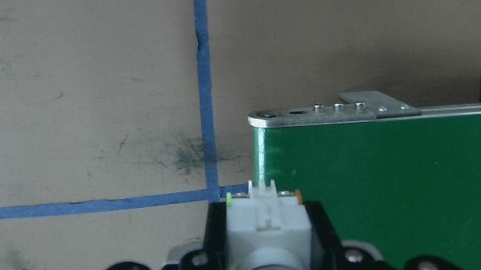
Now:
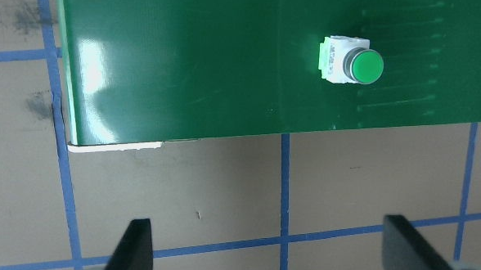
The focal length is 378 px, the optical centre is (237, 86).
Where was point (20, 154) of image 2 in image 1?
out of view
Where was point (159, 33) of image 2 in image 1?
[376, 196]
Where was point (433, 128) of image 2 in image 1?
out of view
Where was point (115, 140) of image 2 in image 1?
out of view
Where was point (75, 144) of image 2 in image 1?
out of view
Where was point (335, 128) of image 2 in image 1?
out of view
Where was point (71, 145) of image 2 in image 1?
out of view
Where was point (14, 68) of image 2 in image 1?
[172, 212]
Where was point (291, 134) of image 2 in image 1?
hidden
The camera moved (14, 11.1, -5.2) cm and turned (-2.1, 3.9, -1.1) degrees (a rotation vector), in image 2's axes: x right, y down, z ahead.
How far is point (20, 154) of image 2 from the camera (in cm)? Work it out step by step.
Same point in image 1: out of view, so can't triangulate
Estimated depth ≈ 38.9 cm
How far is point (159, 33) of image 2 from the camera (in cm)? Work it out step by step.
Same point in image 1: (376, 196)
Lens distortion: small
Corrected for the turn = (376, 196) rotated by (2.1, -3.9, 1.1) degrees = (344, 181)
Disparity in x = 344 − 159 = 185 px
Pixels from centre = 344 − 237 = 107 px
Depth = (focal length × move right − pixels from centre × move ahead) / disparity = (378 × 14 − 107 × (-5.2)) / 185 = (5292 − (-556.4)) / 185 = 5848.4 / 185 = 31.6 cm
